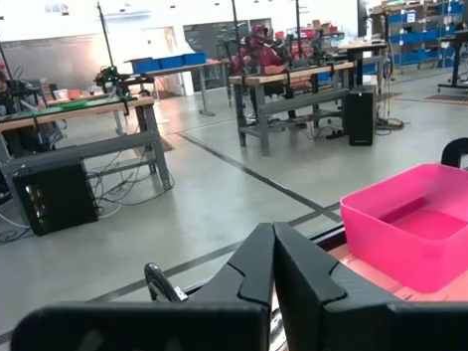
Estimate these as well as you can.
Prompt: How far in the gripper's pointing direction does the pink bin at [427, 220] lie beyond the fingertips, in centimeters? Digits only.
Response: 29.7

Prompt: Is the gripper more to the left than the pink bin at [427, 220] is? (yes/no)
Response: Yes

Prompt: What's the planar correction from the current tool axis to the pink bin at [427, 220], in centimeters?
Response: right: 23.8 / down: 14.3

